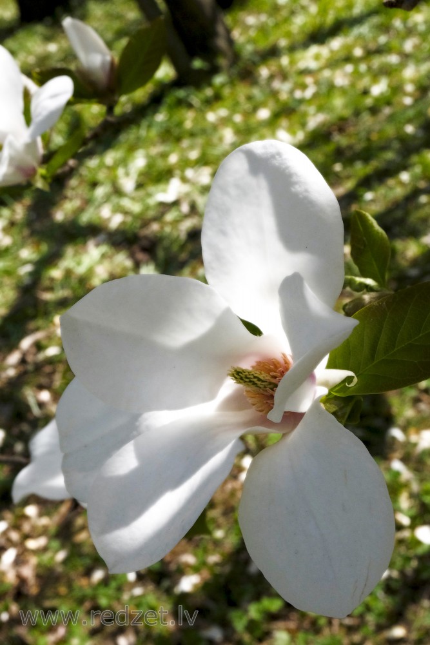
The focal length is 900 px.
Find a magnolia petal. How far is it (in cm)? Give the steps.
Position in the image: (318, 517)
Edge pixels: (305, 415), (332, 616)
Apparent span = √((332 − 305)² + (616 − 415)²) = 203 px
Actual span ≈ 6.3 cm
Distance from the camera = focal length × actual span / apparent span = 900 × 6.3 / 203 = 27.9 cm
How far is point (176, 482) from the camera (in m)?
0.300
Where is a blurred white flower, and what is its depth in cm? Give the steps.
Position in the image: (89, 52)
Edge pixels: (69, 17), (108, 86)
Apparent span = √((108 − 69)² + (86 − 17)²) = 79 px
Actual span ≈ 3.9 cm
Distance from the camera = focal length × actual span / apparent span = 900 × 3.9 / 79 = 44.4 cm
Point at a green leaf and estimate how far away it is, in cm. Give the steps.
Position in the image: (141, 57)
Edge pixels: (120, 94), (162, 18)
Apparent span = √((162 − 120)² + (94 − 18)²) = 87 px
Actual span ≈ 4.2 cm
Distance from the camera = focal length × actual span / apparent span = 900 × 4.2 / 87 = 43.4 cm
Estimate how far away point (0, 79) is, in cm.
38.3
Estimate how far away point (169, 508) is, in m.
0.295
